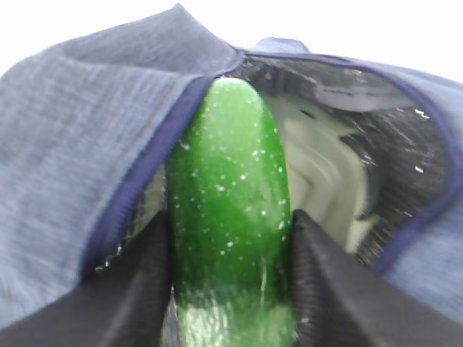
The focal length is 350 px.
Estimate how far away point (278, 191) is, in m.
0.101
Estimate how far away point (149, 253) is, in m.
0.089
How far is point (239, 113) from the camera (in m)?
0.100
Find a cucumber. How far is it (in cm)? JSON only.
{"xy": [228, 217], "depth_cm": 9.7}
